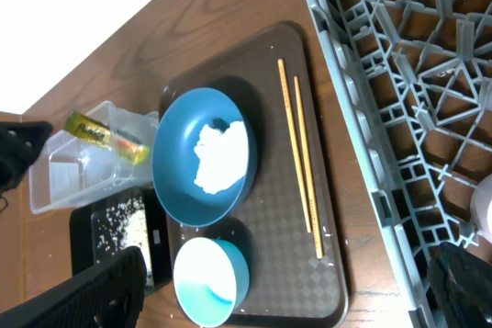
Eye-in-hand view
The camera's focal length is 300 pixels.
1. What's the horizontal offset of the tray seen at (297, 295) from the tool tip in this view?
1.7 cm right.
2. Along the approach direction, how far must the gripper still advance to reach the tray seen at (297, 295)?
20.5 cm.
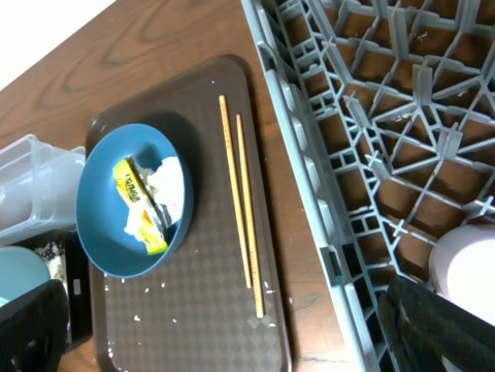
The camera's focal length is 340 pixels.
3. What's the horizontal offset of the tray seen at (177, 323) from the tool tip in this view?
5.5 cm left.
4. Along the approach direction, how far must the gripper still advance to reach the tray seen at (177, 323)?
24.3 cm.
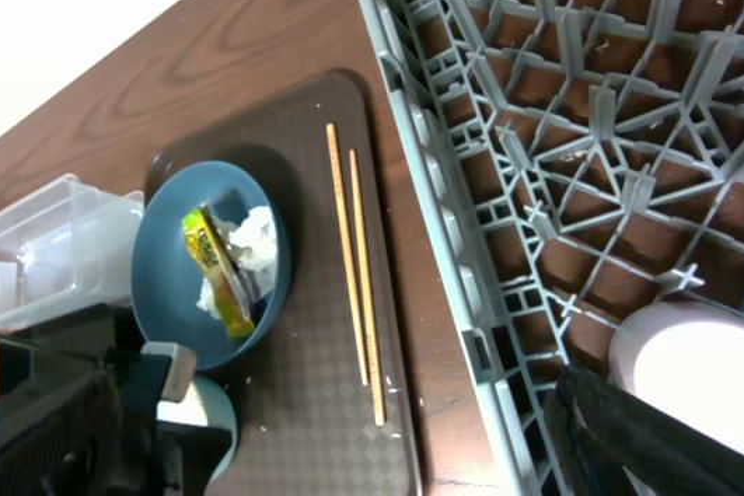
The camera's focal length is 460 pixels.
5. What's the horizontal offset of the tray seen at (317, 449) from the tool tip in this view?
1.0 cm left.
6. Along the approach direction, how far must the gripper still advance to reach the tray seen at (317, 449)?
21.5 cm.
